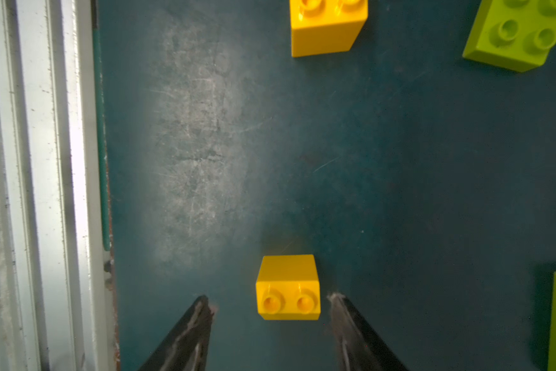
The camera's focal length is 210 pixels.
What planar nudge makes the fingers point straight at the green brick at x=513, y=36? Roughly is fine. 0.11m right and 0.10m up, roughly.
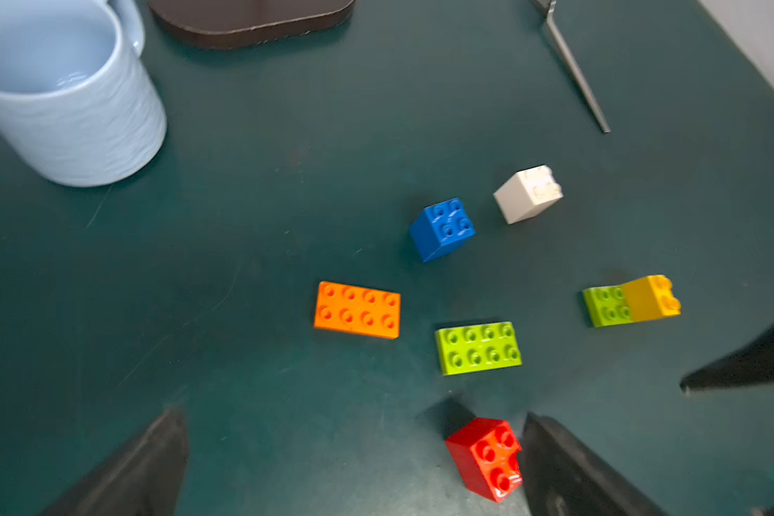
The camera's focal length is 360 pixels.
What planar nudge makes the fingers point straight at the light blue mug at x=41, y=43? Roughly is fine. 0.22m left and 0.09m up, roughly.
